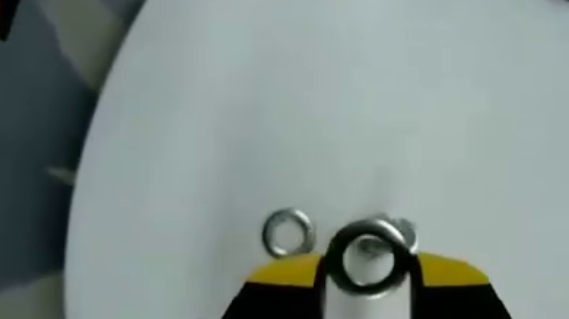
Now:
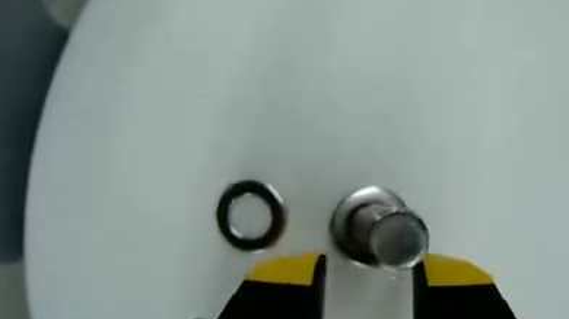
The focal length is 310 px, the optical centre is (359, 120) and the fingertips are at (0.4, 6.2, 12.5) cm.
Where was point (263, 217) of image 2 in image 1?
[298, 236]
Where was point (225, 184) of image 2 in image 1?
[266, 213]
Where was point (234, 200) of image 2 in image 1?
[274, 225]
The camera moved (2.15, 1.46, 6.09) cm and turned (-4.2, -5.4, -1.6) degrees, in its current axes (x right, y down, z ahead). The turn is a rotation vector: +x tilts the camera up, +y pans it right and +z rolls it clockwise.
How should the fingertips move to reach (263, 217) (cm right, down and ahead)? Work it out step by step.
Match in image 1: (298, 236)
Lens distortion: small
With the camera's turn undone = (298, 236) rotated by (4.2, 5.4, 1.6) degrees = (326, 208)
Shift in x = 326 - 263 = 63 px
Pixels from centre = 326 - 359 = -33 px
Depth = (focal length · move right - pixels from centre · move ahead) / shift = (310 · 2.15 - (-33) · 6.09) / 63 = (666.5 - (-200.97)) / 63 = 867.47 / 63 = 13.8 cm
Right of the camera ≈ -4.6 cm
Down from the camera ≈ 4.7 cm
Offset = (right, down, depth) - fingertips = (-4.6, 4.7, 13.8) - (0.4, 6.2, 12.5) = (-5.0, -1.5, 1.3) cm
Between the fingers? no
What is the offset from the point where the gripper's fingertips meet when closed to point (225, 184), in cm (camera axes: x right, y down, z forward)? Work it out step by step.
Match in image 1: (266, 213)
Lens distortion: significant, but it mostly cancels in the depth
With the camera's turn undone = (266, 213) rotated by (4.2, 5.4, 1.6) degrees = (296, 185)
Shift in x = 296 - 225 = 71 px
Pixels from centre = 296 - 359 = -63 px
Depth = (focal length · move right - pixels from centre · move ahead) / shift = (310 · 2.15 - (-63) · 6.09) / 71 = (666.5 - (-383.67)) / 71 = 1050.17 / 71 = 14.8 cm
Right of the camera ≈ -7.0 cm
Down from the camera ≈ 3.3 cm
Offset = (right, down, depth) - fingertips = (-7.0, 3.3, 14.8) - (0.4, 6.2, 12.5) = (-7.4, -2.9, 2.3) cm
Between the fingers? no
